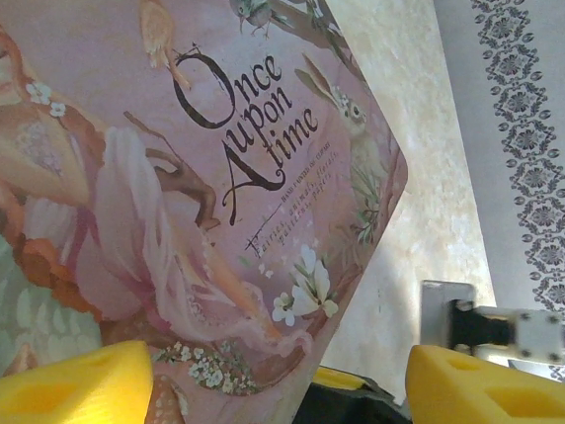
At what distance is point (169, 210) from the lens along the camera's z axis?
0.117 metres

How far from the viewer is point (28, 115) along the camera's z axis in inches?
3.69

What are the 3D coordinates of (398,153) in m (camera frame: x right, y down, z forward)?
(0.069, -0.035, 0.234)

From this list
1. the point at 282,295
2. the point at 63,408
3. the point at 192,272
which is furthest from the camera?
the point at 282,295

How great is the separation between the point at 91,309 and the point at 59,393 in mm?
29

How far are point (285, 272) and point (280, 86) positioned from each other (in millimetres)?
79

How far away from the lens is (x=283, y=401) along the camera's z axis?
0.136 meters

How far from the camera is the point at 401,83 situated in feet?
1.549

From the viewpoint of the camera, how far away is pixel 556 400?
0.217 feet

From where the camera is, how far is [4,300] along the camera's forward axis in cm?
8.3

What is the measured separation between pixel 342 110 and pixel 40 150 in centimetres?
14.2

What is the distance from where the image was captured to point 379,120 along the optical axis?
0.224 meters

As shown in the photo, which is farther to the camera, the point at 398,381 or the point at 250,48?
the point at 398,381

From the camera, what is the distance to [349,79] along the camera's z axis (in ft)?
0.681

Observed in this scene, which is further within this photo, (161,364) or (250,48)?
(250,48)

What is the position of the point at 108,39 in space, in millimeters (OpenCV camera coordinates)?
(-51, -51, 113)

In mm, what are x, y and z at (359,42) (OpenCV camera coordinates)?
(80, -178, 411)

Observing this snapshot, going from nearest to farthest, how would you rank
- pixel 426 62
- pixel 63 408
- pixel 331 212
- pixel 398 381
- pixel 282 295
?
pixel 63 408, pixel 282 295, pixel 331 212, pixel 398 381, pixel 426 62

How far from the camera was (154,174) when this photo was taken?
0.380 ft

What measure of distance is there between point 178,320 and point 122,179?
0.044 metres

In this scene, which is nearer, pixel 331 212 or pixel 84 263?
pixel 84 263

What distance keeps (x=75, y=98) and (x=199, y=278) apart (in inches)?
2.42

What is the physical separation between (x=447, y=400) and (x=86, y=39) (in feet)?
0.414
